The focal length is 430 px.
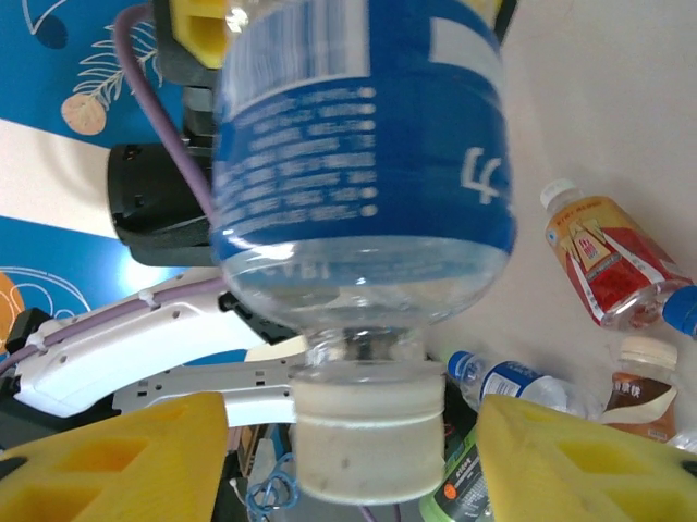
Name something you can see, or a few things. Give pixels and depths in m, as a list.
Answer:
- white cap [365, 435]: 0.072 m

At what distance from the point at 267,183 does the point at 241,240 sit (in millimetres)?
11

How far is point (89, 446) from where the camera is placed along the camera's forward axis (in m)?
0.069

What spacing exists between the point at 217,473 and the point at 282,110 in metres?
0.074

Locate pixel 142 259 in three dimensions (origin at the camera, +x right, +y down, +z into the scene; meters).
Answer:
(-0.118, -0.001, 0.247)

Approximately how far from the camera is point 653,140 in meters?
0.338

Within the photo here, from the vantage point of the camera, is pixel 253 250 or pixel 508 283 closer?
pixel 253 250

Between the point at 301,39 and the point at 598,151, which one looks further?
the point at 598,151

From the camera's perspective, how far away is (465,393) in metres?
0.429

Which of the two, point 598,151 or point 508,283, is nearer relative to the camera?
point 598,151

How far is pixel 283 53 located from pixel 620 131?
39.3cm

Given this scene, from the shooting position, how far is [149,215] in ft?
0.726

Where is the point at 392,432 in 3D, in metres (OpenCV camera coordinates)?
(0.008, 0.029, 0.072)

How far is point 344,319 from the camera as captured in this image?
73 millimetres

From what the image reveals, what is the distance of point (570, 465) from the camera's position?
62 millimetres

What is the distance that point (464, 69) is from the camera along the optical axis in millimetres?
70

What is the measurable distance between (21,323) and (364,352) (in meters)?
0.380

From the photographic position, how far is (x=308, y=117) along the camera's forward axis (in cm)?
6.6
